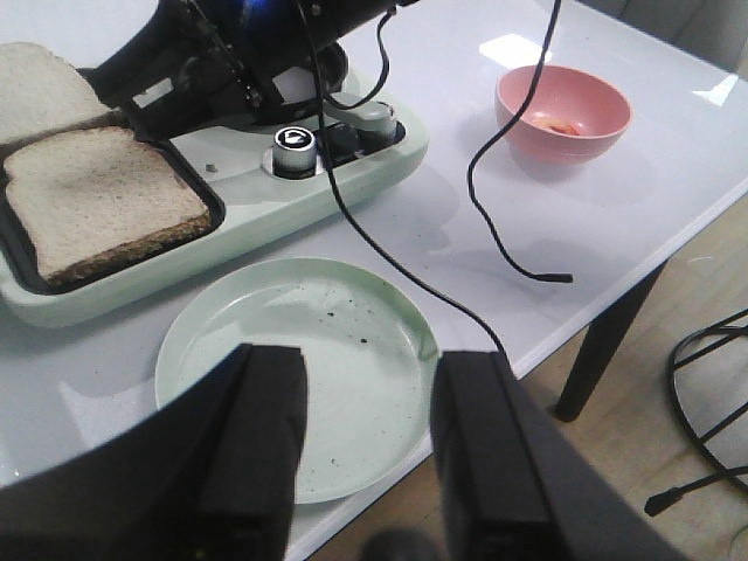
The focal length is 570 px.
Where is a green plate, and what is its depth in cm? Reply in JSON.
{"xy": [367, 344], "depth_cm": 41.4}
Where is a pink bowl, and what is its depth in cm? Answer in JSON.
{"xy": [577, 116], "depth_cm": 61.1}
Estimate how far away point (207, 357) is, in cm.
39.3
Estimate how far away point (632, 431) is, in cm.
124.2
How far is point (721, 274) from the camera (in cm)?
159.7
